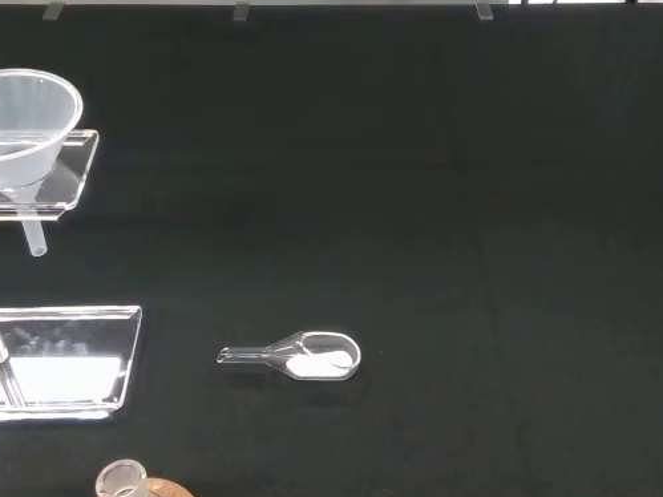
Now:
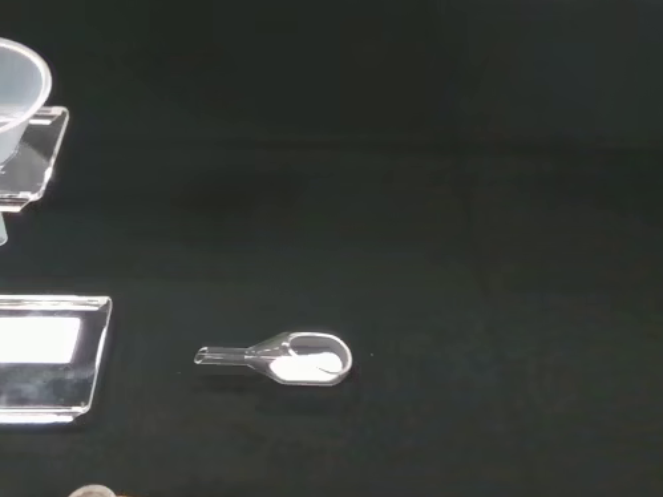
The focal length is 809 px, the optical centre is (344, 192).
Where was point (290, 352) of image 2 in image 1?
[304, 351]
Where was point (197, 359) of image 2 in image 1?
[219, 358]
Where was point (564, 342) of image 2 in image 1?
[562, 338]
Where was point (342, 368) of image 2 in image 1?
[352, 364]
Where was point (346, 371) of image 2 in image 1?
[356, 366]
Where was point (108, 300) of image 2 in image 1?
[139, 309]
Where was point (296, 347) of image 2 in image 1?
[310, 346]
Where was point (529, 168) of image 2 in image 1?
[531, 179]
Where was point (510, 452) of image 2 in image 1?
[510, 439]
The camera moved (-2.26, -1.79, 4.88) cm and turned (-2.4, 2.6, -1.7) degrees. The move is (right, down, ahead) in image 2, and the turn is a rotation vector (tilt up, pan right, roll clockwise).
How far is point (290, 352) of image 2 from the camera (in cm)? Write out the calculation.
In image 1: (304, 351)
Lens distortion: small
Without the rotation = (304, 351) rotated by (2.4, -2.6, 1.7) degrees = (263, 315)
Shift in y = 315 − 352 = -37 px
Pixels from centre = 315 − 192 = 123 px
Depth = (focal length × move down − pixels from centre × move ahead) / shift = (809 × (-1.79) − 123 × 4.88) / (-37) = (-1448.11 − 600.24) / (-37) = -2048.35 / (-37) = 55.4 cm
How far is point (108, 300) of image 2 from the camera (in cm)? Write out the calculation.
In image 1: (139, 309)
Lens distortion: small
Without the rotation = (139, 309) rotated by (2.4, -2.6, 1.7) degrees = (98, 269)
Shift in y = 269 − 300 = -31 px
Pixels from centre = 269 − 192 = 77 px
Depth = (focal length × move down − pixels from centre × move ahead) / shift = (809 × (-1.79) − 77 × 4.88) / (-31) = (-1448.11 − 375.76) / (-31) = -1823.87 / (-31) = 58.8 cm
